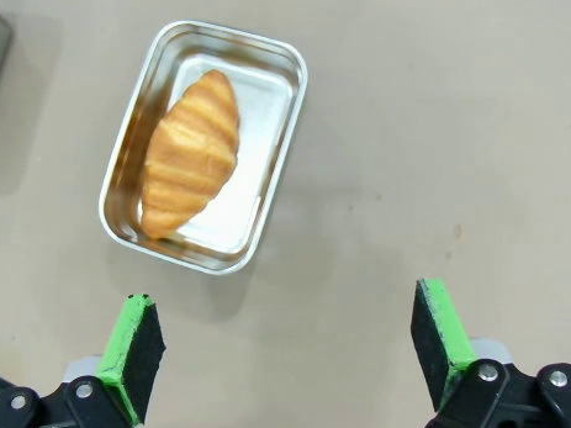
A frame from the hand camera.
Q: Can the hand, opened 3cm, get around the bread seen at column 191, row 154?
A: No.
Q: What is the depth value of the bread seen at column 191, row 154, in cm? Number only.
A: 33.7
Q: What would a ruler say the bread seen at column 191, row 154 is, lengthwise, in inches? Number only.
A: 4.6
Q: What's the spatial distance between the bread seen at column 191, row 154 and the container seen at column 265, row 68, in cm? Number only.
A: 10.7
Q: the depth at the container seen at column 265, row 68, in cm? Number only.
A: 38.2
